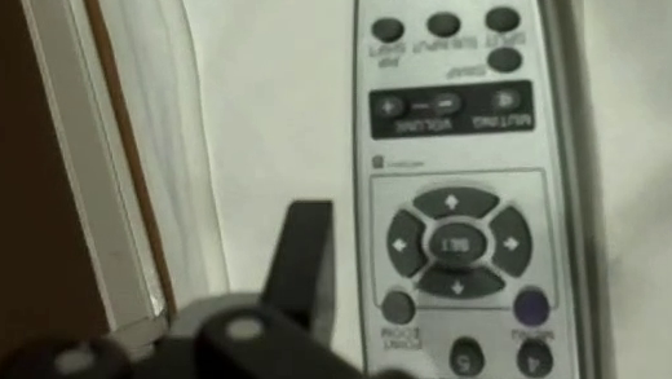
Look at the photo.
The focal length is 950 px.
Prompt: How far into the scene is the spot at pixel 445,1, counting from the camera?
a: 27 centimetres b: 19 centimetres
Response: b

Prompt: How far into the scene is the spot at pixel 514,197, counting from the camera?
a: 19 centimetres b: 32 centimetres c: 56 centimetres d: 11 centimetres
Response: a

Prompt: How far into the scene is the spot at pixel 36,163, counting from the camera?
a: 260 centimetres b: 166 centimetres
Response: b

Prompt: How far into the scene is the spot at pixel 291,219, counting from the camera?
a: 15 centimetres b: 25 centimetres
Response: a

